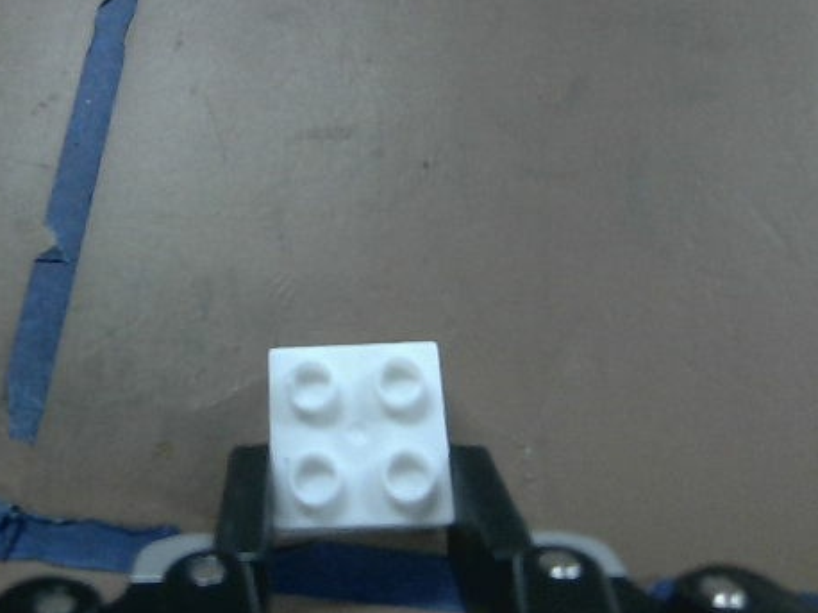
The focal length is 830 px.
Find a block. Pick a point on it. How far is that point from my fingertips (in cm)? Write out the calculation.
Where the fingertips would meet: at (361, 505), depth ~ 16.0 cm
Block: at (359, 445), depth ~ 14.4 cm
Forward = object depth - fingertip depth = 14.4 - 16.0 = -1.6 cm
Right of the fingertips ~ -0.1 cm
Down from the fingertips ~ -1.6 cm
Total distance = sqrt(forward**2 + right**2 + down**2) = sqrt((-1.6)**2 + (-0.1)**2 + (-1.6)**2) = 2.3 cm
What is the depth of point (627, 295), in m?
0.175
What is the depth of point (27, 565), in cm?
16.1
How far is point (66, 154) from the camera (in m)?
0.198
